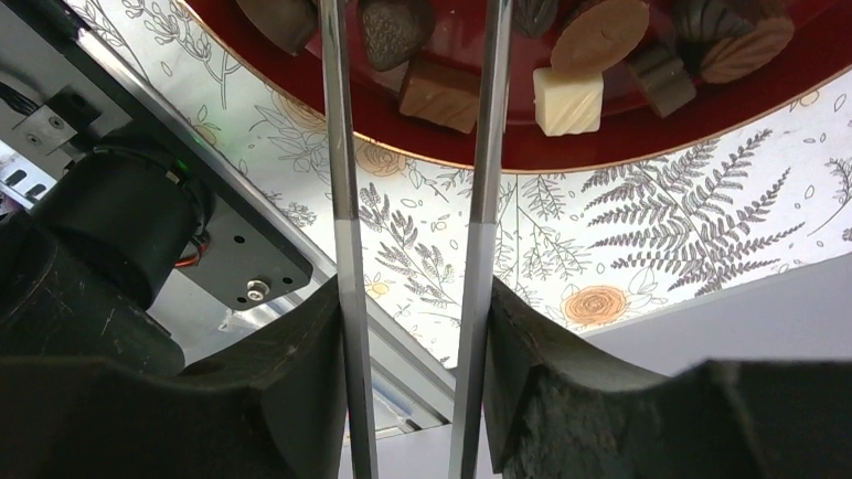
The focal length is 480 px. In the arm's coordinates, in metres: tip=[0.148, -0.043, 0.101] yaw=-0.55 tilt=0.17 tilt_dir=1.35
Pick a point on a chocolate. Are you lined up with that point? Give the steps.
Chocolate: at (442, 87)
Spot straight below the gripper: (426, 151)
Error right in the picture ≈ 0.005 m
Error up in the picture ≈ 0.026 m
Picture right, in the arm's axes = (cos(yaw), sin(yaw)) = (cos(-0.55), sin(-0.55)) = (0.853, -0.523)
Picture up, in the arm's axes = (-sin(yaw), cos(yaw)) = (0.523, 0.853)
Move = error right · picture right + error up · picture up = 0.005 · (0.853, -0.523) + 0.026 · (0.523, 0.853) = (0.018, 0.020) m
New position = tip + move = (0.148, -0.043) + (0.018, 0.020) = (0.166, -0.023) m
Distance to move = √(0.018² + 0.020²) = 0.027 m
Lined up (within 0.02 m)? 0.027 ≥ 0.02, so no
